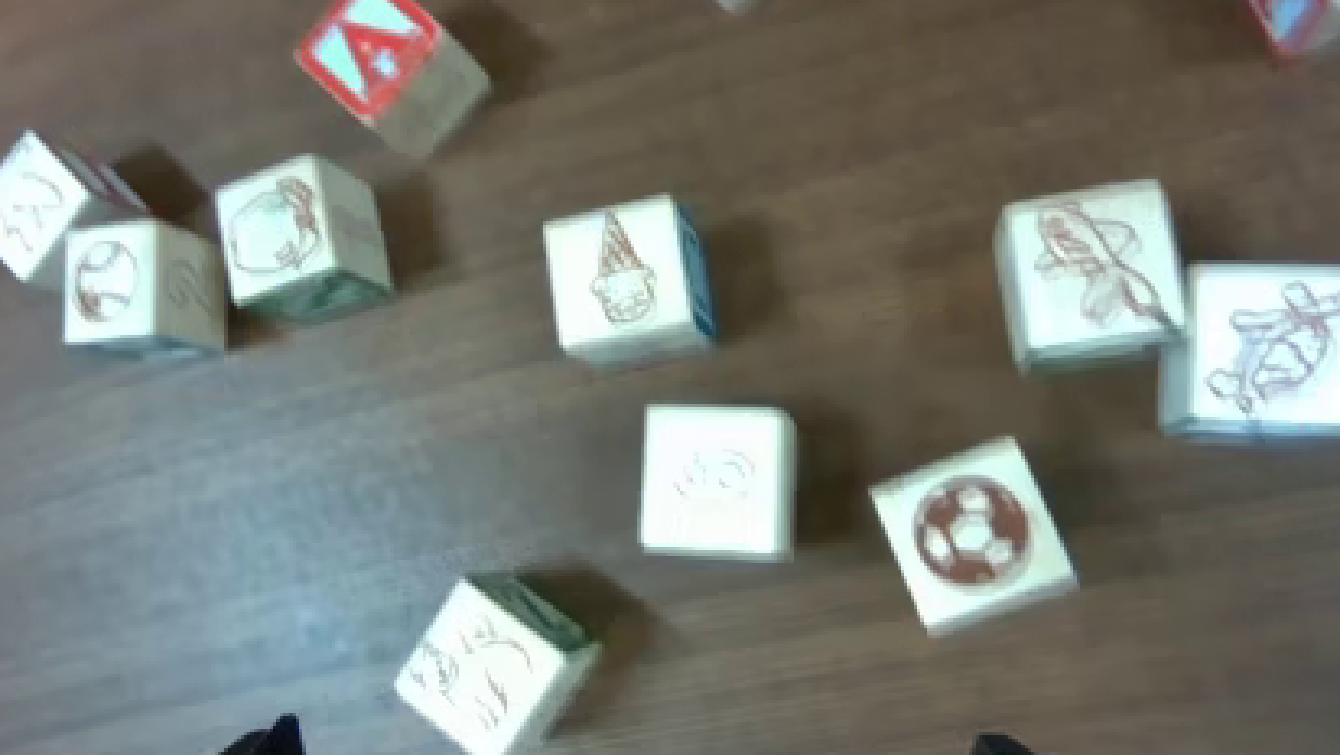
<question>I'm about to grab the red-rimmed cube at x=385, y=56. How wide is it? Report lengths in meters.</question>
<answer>0.029 m</answer>
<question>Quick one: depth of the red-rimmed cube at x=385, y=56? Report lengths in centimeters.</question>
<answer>25.4 cm</answer>
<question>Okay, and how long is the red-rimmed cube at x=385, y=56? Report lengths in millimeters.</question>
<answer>41 mm</answer>
